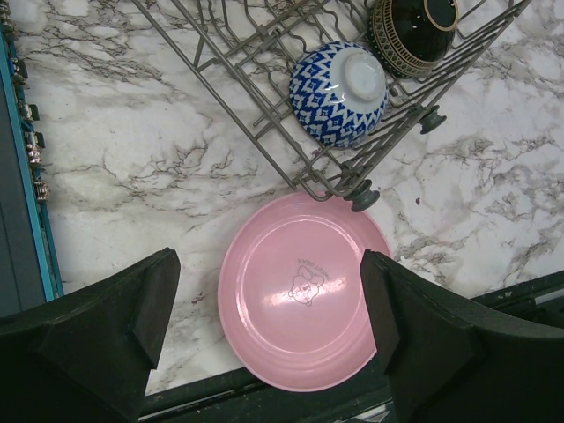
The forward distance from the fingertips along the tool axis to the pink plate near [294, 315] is 7.3 cm.
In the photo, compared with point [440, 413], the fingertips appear higher.
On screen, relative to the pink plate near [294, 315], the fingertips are higher.
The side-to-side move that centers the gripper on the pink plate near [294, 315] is 1.7 cm to the right.
